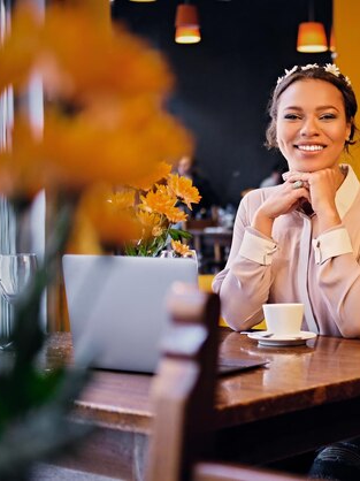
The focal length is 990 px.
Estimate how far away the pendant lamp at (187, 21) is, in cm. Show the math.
Edge pixels: (187, 3), (187, 44)
True size ≈ 34.7 cm
Apparent size = 44 − 3 = 41 px
Depth = focal length × true size / apparent size = 990 × 34.7 / 41 = 837.9 cm
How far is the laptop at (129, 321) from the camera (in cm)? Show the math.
Edge pixels: (64, 284), (197, 284)
True size ≈ 20.8 cm
Apparent size = 197 − 64 = 133 px
Depth = focal length × true size / apparent size = 990 × 20.8 / 133 = 154.8 cm
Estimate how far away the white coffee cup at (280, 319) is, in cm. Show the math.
Edge pixels: (264, 318), (303, 318)
True size ≈ 8.2 cm
Apparent size = 303 − 264 = 39 px
Depth = focal length × true size / apparent size = 990 × 8.2 / 39 = 208.2 cm
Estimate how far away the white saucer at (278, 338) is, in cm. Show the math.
Edge pixels: (248, 337), (316, 337)
True size ≈ 14.1 cm
Apparent size = 316 − 248 = 68 px
Depth = focal length × true size / apparent size = 990 × 14.1 / 68 = 205.3 cm
